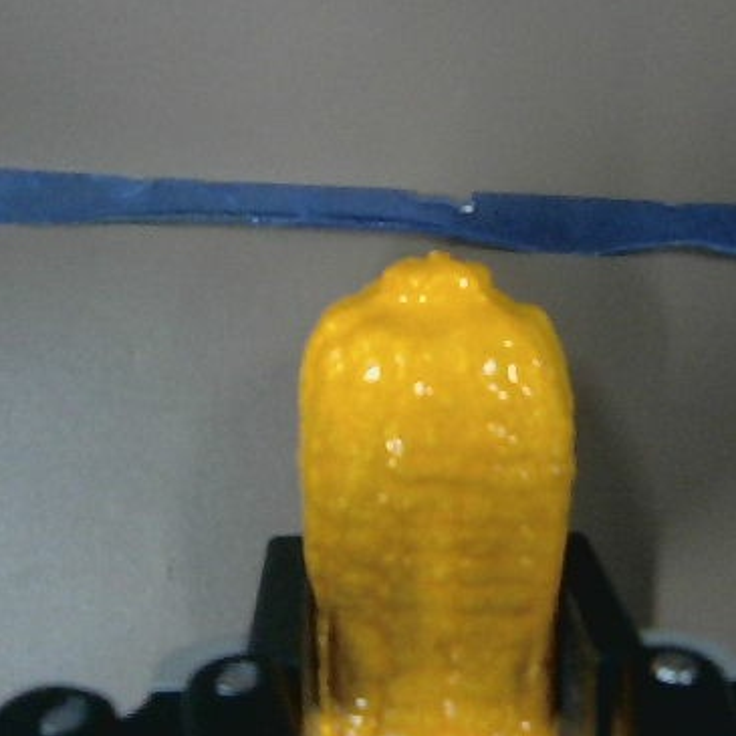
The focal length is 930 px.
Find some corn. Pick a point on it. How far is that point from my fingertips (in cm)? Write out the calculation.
Where the fingertips would meet: pixel (428, 598), depth ≈ 16.0 cm
Corn: pixel (436, 396), depth ≈ 12.9 cm
Ahead = object depth − fingertip depth = 12.9 − 16.0 = -3.1 cm
Right of the fingertips ≈ -0.1 cm
Down from the fingertips ≈ -3.9 cm
Straight-line distance = √(ahead² + right² + down²) = √((-3.1)² + (-0.1)² + (-3.9)²) = 5.0 cm
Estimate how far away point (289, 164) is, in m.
0.16
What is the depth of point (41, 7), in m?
0.16
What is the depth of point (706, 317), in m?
0.16
